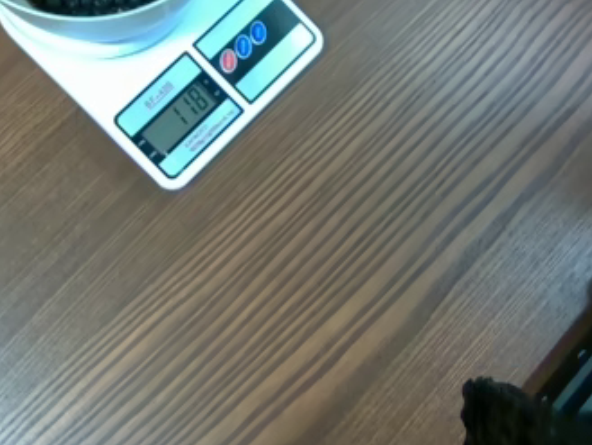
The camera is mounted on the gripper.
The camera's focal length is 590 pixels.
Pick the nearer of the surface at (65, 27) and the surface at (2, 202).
surface at (65, 27)
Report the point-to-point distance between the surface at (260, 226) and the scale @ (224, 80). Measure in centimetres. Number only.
9.8
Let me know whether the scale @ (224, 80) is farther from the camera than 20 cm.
yes
